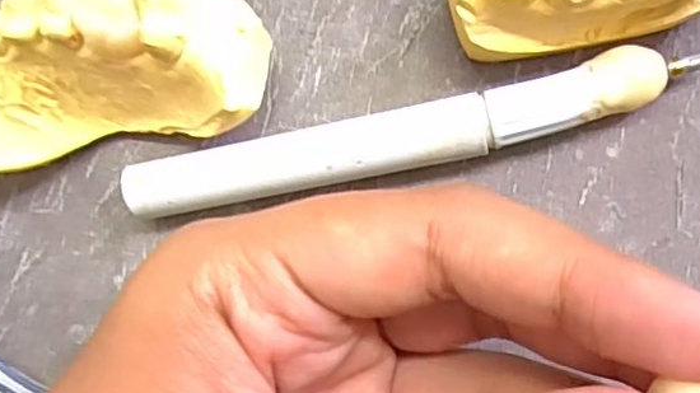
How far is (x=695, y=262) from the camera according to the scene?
0.138 meters

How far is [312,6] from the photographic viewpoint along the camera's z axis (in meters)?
0.157

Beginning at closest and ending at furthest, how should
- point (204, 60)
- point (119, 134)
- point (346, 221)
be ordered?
1. point (346, 221)
2. point (204, 60)
3. point (119, 134)

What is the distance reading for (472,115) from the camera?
138 mm

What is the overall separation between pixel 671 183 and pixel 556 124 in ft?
0.091

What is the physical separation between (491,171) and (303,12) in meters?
0.052

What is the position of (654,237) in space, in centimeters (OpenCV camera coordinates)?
(6.1, 0.8, 14.0)

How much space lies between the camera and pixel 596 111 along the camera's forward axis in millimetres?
135

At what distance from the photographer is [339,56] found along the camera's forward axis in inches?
6.10

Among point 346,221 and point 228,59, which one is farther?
point 228,59

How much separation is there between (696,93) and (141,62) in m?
0.107

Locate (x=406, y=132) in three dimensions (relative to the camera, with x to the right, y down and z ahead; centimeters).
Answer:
(1.1, -1.2, 14.1)

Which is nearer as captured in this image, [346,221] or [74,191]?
[346,221]

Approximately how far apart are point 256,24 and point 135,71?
0.081 ft

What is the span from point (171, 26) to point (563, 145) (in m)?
0.078

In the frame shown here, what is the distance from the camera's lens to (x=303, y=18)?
0.157m

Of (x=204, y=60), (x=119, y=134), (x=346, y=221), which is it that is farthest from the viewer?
(x=119, y=134)

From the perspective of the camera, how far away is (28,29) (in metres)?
0.140

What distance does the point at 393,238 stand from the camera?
0.100 m

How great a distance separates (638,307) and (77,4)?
0.109 meters

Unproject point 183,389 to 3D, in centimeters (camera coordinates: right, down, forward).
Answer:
(-2.3, 2.7, 10.2)

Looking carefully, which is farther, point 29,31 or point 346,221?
point 29,31

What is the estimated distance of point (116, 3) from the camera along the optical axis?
0.136 meters
